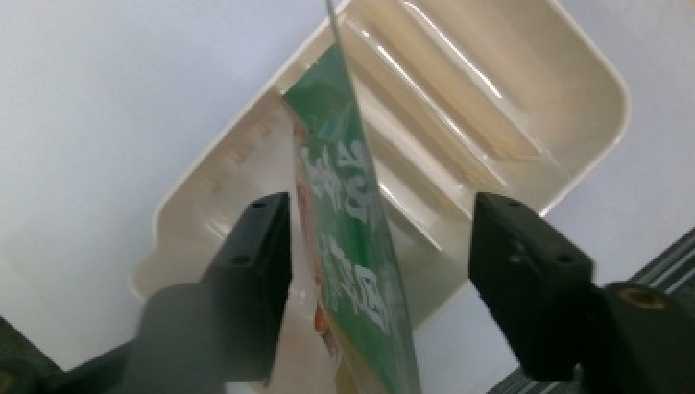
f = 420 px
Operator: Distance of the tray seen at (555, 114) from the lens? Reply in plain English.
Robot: 0.241 meters, roughly.
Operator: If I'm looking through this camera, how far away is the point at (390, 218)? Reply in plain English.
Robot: Roughly 0.288 meters from the viewpoint.
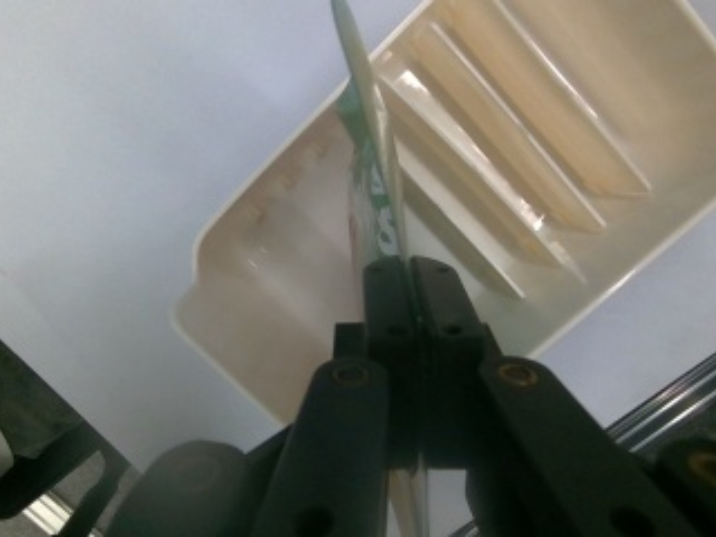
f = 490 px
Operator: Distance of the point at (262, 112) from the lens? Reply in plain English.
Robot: 0.277 meters, roughly.
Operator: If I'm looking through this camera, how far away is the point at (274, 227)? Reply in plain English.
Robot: Roughly 0.291 meters from the viewpoint.
